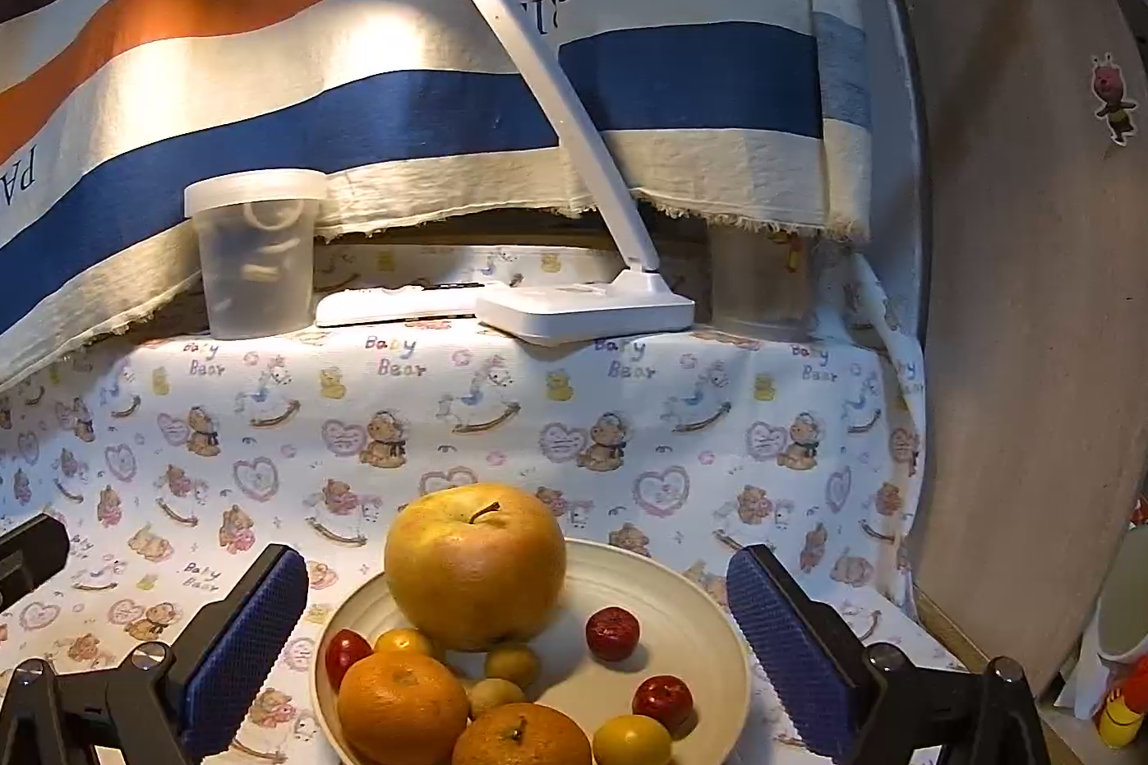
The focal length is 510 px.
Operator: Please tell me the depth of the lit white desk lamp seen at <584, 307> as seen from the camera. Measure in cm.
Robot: 27.5 centimeters
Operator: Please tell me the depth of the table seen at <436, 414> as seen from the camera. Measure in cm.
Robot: 29.2 centimeters
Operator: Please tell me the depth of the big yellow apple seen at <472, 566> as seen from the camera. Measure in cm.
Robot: 20.0 centimeters
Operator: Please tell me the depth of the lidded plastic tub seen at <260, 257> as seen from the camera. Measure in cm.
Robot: 28.3 centimeters
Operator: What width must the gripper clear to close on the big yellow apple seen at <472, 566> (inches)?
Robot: 3.3 inches
